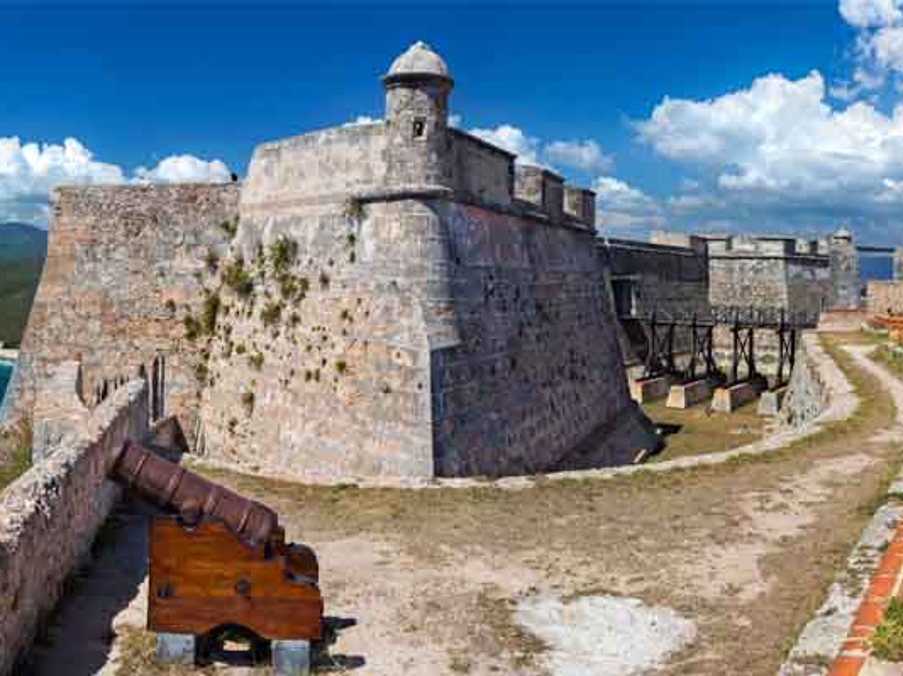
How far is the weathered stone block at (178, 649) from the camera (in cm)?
528.9
